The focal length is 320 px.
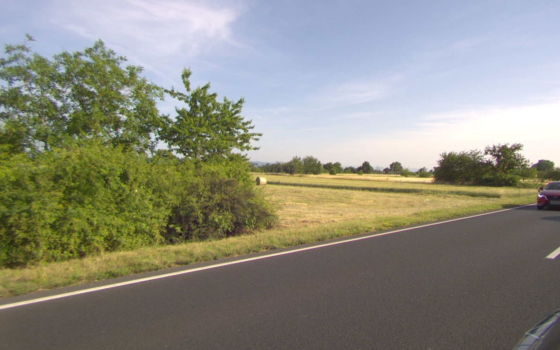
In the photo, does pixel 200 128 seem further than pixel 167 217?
Yes

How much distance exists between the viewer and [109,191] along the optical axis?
7.36 metres

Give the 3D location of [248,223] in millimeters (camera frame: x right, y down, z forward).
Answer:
(-920, 1351, 9225)

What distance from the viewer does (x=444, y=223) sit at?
1061 cm

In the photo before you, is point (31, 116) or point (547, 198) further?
point (547, 198)

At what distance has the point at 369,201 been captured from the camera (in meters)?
27.8

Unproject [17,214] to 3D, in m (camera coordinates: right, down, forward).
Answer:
(-5.02, 0.74, 6.07)

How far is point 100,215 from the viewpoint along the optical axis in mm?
6922

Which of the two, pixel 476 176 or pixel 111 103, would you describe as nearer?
pixel 111 103

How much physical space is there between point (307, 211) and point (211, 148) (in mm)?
6620

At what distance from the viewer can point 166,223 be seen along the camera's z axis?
8487mm

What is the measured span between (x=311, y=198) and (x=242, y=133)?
12764 millimetres

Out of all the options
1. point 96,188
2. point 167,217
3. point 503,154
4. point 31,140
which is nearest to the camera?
point 96,188

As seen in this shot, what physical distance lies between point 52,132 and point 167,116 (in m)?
6.33

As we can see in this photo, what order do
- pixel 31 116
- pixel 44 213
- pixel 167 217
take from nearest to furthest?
pixel 44 213 < pixel 167 217 < pixel 31 116

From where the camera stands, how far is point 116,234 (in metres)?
6.95

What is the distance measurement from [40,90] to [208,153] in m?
8.39

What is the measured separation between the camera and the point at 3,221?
619 cm

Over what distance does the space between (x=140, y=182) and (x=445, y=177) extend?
77037 millimetres

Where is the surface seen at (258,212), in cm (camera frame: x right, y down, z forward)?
(-66, 111, 959)

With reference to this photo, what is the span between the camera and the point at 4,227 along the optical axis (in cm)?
611

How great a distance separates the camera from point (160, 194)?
875 cm

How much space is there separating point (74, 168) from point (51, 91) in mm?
10484
